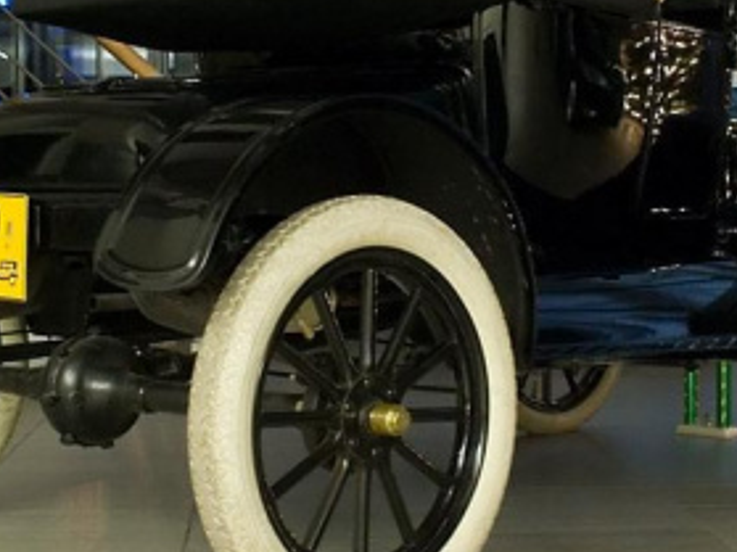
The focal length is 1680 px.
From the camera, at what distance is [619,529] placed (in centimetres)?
367

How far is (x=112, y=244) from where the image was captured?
268cm

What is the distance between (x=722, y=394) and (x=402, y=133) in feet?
7.42

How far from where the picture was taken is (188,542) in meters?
3.55

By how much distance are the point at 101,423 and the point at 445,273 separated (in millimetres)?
649

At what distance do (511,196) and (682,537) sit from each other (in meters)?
0.93

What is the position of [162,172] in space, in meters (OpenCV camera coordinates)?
(-0.34, -0.17, 2.74)

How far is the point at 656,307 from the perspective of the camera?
3.73 meters

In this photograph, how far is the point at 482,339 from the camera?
295cm

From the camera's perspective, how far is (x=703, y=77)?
3.87m

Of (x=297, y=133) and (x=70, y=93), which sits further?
(x=70, y=93)

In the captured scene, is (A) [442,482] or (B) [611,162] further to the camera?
(B) [611,162]

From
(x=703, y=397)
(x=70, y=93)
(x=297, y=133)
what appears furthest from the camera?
(x=703, y=397)

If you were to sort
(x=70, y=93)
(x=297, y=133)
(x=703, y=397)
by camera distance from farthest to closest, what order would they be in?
(x=703, y=397) > (x=70, y=93) > (x=297, y=133)

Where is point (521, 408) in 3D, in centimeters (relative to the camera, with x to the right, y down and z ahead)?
(45, 38, 489)

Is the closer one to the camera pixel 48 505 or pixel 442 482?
pixel 442 482

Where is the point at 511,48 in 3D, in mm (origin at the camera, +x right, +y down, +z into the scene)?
(280, -446, 3286)

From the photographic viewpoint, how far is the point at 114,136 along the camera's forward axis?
3180 millimetres

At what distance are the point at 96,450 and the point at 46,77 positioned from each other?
6132 millimetres

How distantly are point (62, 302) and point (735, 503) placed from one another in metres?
1.68

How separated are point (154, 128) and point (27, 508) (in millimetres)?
1183

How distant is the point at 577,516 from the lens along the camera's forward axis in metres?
3.82

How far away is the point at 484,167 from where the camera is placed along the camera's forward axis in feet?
10.1
